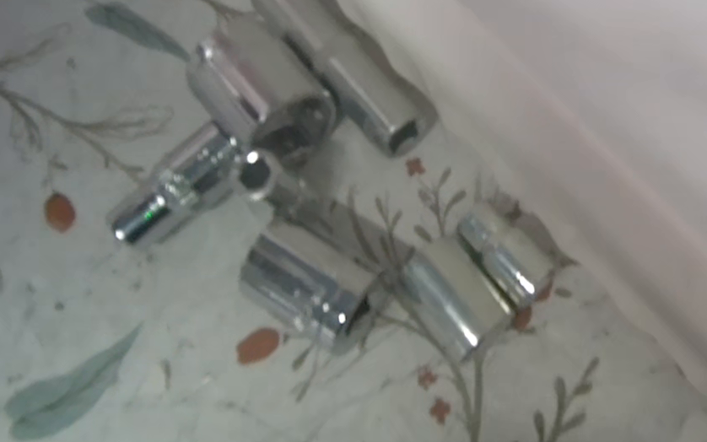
Operator: Let me know the depth of the surface at (217, 237). (in millimetres) Answer in a sentence.
Robot: The range from the camera to the surface at (217, 237) is 129 mm.
Operator: Find which of the surface at (547, 228) and the surface at (99, 45) lies farther from the camera. Answer in a sentence.
Robot: Of the surface at (547, 228) and the surface at (99, 45), the more remote from the camera is the surface at (99, 45).
Operator: Find the depth of the surface at (418, 162). (in millimetres) Answer in a sentence.
Robot: Looking through the camera, the surface at (418, 162) is about 122 mm away.
Operator: Give the 3D distance separating the surface at (547, 228) and the surface at (99, 45). (in millimetres) Answer in a sentence.
Robot: Taking depth into account, the surface at (547, 228) and the surface at (99, 45) are 109 mm apart.
Operator: Camera-to-surface at (324, 403) range, in millimetres? Answer in a sentence.
Robot: The scene depth at the surface at (324, 403) is 114 mm.
Operator: Depth reading at the surface at (398, 230), in millimetres? Answer in a sentence.
Robot: Relative to the camera, the surface at (398, 230) sits at a depth of 120 mm.
